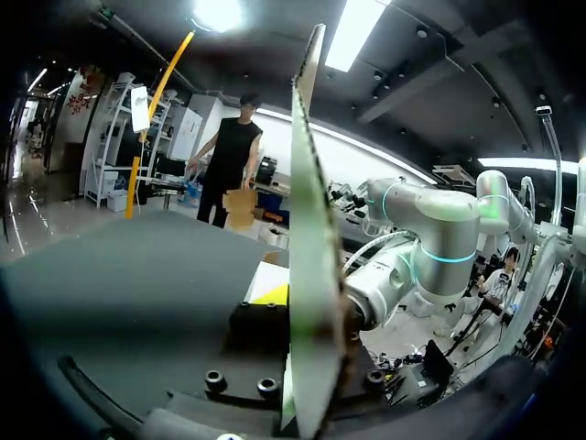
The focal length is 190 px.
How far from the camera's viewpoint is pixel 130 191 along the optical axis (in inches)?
29.11

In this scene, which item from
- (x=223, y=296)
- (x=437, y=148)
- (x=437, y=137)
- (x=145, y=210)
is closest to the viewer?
(x=223, y=296)

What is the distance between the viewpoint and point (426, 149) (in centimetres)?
448.9

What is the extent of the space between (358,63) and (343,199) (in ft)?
7.676

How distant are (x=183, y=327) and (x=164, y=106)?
377.2cm

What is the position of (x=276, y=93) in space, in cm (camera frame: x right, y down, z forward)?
(-44.1, -303.7, 415.4)

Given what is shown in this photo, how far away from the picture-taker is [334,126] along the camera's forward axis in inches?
173.52

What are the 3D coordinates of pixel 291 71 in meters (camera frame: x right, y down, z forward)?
(-0.059, -2.843, 3.046)

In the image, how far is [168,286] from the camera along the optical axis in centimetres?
28.5

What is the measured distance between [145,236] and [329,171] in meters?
4.688

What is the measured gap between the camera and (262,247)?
648 mm

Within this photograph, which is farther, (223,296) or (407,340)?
(407,340)

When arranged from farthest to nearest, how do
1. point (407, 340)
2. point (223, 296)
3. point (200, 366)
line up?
1. point (407, 340)
2. point (223, 296)
3. point (200, 366)

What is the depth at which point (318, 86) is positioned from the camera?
346.2 centimetres

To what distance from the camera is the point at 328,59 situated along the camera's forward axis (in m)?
1.591

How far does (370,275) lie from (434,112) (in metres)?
4.099

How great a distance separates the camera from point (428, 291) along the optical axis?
23.6cm

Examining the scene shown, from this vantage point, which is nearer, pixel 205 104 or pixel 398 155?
pixel 205 104

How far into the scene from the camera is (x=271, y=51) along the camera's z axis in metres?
2.478

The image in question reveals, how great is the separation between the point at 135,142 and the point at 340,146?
14.917 feet

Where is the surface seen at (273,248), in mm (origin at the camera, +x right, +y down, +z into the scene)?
(-75, 118, 671)

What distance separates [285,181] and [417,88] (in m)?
3.597

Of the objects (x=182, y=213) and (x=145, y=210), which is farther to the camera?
(x=182, y=213)
